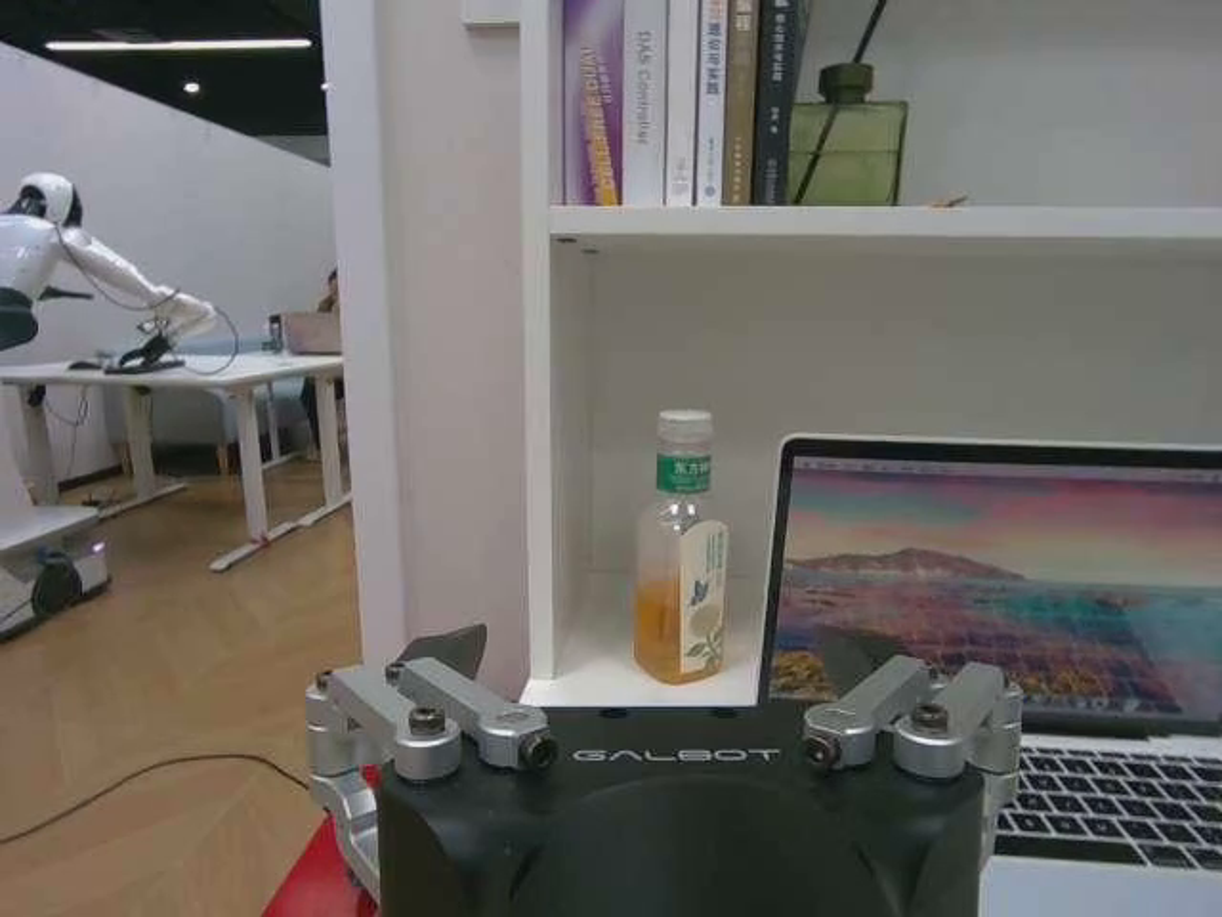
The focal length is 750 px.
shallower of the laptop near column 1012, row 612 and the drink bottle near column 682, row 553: The laptop
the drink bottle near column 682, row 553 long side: 0.205 metres
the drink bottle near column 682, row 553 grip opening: 0.069 metres
